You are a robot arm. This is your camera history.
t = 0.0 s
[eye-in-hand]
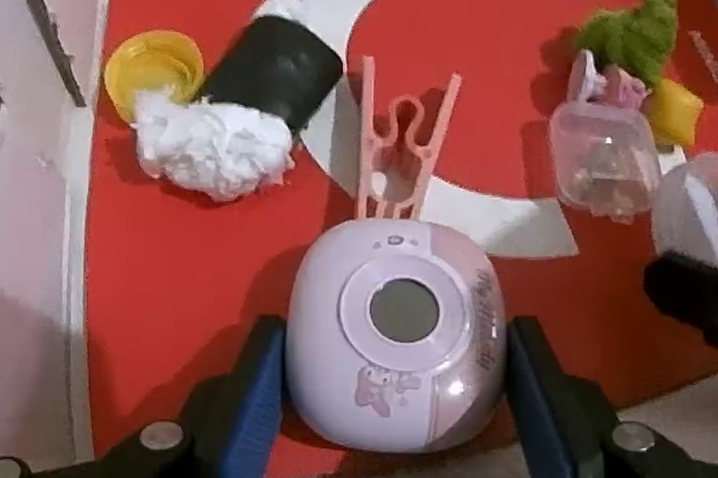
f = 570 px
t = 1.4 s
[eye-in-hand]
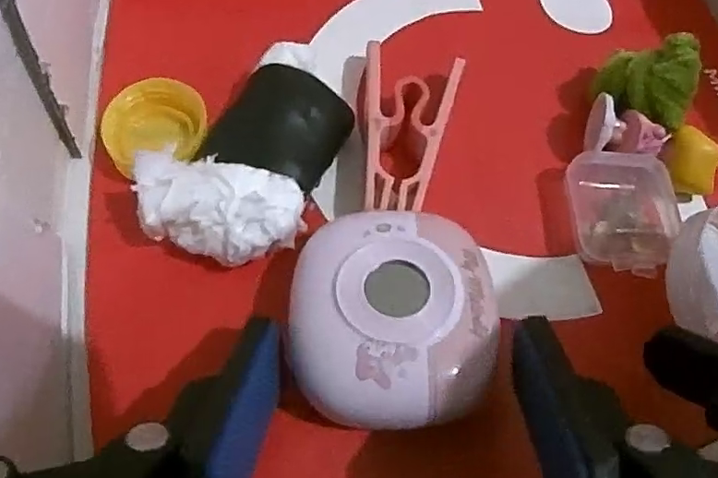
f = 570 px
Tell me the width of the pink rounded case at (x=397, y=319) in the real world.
~4.2 cm
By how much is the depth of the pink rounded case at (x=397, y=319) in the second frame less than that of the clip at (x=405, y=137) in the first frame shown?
4.8 cm
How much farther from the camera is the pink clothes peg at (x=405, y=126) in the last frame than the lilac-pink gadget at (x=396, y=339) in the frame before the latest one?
5.3 cm
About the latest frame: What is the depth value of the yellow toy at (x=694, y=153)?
~16.2 cm
